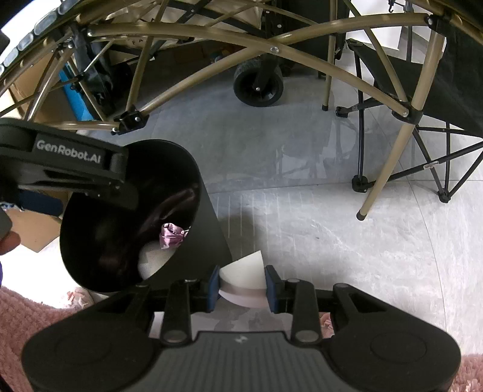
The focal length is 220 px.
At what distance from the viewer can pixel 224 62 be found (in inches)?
7.98

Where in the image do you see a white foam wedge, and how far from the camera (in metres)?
[244, 271], 0.129 metres

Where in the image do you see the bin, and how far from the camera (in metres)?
(208,241), 0.268 metres

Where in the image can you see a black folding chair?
(455, 93)

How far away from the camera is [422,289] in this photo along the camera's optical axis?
15.02 inches

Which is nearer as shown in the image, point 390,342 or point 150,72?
point 390,342

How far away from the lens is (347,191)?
0.53 metres

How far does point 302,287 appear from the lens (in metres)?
0.09

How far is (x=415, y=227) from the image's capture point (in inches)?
17.86

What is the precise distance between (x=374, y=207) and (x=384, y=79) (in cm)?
31.1

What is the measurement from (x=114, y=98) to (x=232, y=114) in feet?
1.55

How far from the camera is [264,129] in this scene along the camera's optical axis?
657mm

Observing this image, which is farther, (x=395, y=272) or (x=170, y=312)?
(x=395, y=272)

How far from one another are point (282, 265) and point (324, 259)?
95 millimetres

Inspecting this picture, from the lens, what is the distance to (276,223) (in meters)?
0.51

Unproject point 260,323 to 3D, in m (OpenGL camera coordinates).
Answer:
(0.036, -0.211, -0.409)

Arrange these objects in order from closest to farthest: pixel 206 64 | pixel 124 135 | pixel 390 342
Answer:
1. pixel 390 342
2. pixel 124 135
3. pixel 206 64

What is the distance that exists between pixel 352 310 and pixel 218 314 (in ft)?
1.33

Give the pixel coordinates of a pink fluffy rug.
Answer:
(36,313)

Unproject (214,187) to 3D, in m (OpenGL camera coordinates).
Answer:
(-0.074, 0.077, -0.577)

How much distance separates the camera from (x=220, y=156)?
0.62m
